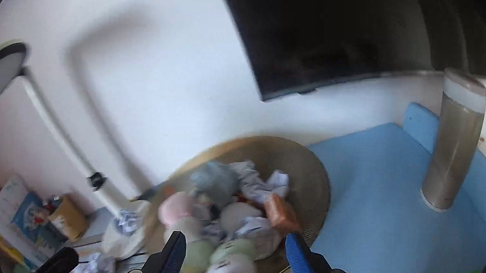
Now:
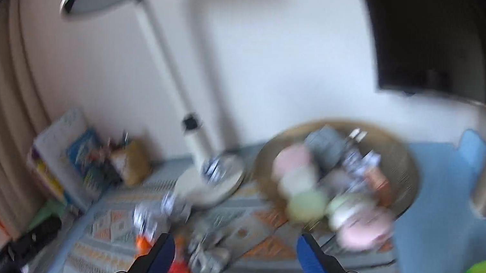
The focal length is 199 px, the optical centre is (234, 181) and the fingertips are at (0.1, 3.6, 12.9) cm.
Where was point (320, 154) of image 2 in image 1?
[210, 191]
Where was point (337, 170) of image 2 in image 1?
[235, 204]
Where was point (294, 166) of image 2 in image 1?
[174, 217]
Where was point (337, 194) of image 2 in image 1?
[228, 237]
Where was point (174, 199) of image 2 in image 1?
[97, 258]
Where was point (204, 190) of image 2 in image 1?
[123, 241]
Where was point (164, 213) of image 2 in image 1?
[93, 272]
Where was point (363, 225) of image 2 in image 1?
out of view
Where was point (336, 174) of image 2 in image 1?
[233, 209]
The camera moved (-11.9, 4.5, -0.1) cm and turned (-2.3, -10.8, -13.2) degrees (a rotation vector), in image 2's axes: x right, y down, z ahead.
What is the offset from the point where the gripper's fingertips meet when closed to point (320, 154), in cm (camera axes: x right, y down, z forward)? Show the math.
Same point in image 1: (210, 191)
Lens distortion: too large to triangulate
Estimated depth ≈ 28.3 cm
Right of the camera ≈ 13.2 cm
Down from the camera ≈ -4.2 cm
From the fingertips = (right, down, depth) - fingertips = (13.2, -4.2, 28.3) - (0.1, 3.6, 12.9) = (13.1, -7.8, 15.4) cm
If I closed now, would that point be between the fingertips? no
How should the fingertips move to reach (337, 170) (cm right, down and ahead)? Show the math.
Same point in image 1: (235, 204)
Lens distortion: too large to triangulate
Estimated depth ≈ 28.9 cm
Right of the camera ≈ 16.5 cm
Down from the camera ≈ -1.7 cm
From the fingertips = (right, down, depth) - fingertips = (16.5, -1.7, 28.9) - (0.1, 3.6, 12.9) = (16.4, -5.3, 16.0) cm
If I closed now, would that point be between the fingertips? no
